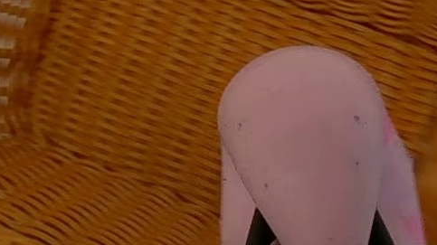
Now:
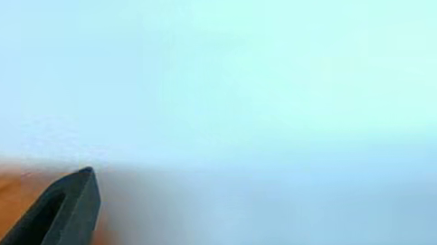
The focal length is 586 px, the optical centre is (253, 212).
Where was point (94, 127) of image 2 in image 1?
out of view
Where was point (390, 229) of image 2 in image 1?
out of view
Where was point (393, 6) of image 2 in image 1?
out of view
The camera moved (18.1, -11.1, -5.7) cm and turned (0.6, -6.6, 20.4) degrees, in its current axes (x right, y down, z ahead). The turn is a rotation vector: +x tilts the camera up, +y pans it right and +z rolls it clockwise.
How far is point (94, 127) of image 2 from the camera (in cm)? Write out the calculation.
Same point in image 1: out of view, so can't triangulate
Estimated depth ≈ 35.0 cm
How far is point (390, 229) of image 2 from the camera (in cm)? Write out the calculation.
Same point in image 1: out of view, so can't triangulate
Estimated depth ≈ 29.7 cm
